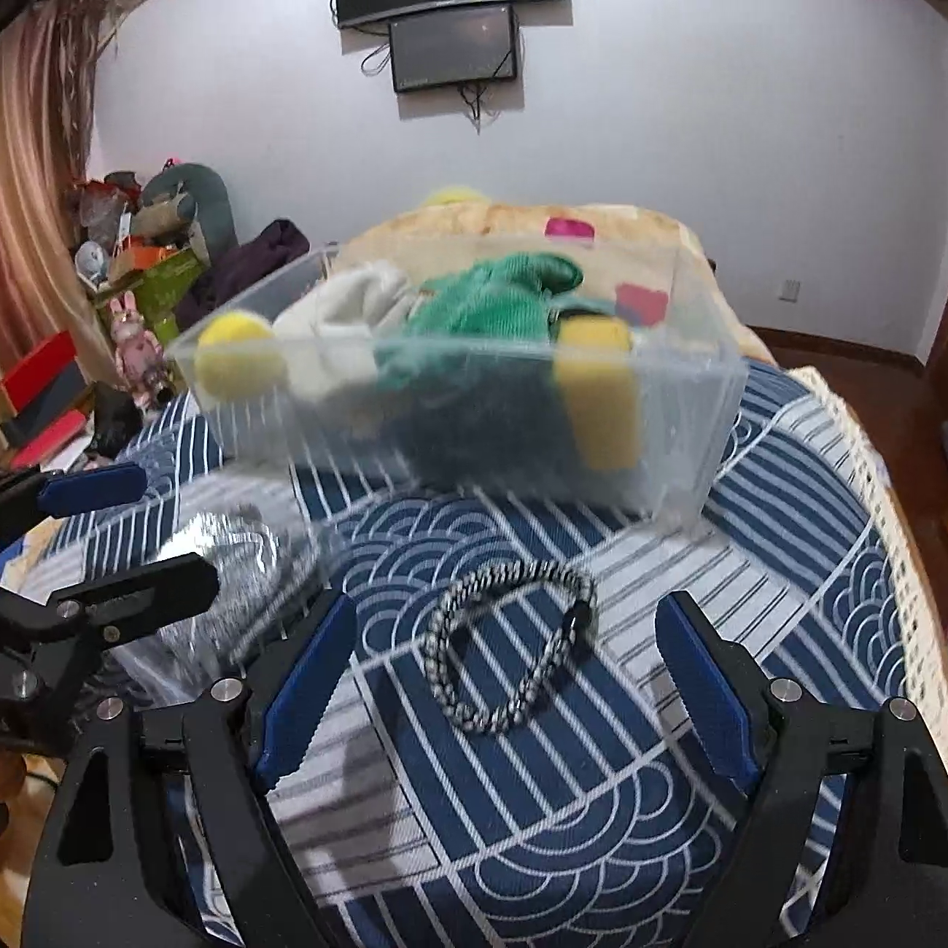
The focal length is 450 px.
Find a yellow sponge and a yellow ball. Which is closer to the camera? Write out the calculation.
Yellow sponge: pixel (599, 389), depth ≈ 13.8 cm
Yellow ball: pixel (231, 370), depth ≈ 16.7 cm
Compare the depths: 13.8 < 16.7
Closer: yellow sponge
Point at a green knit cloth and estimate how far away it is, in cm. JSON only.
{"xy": [502, 297], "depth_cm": 15.9}
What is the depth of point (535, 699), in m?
0.12
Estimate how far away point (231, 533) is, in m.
0.14
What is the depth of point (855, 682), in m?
0.11
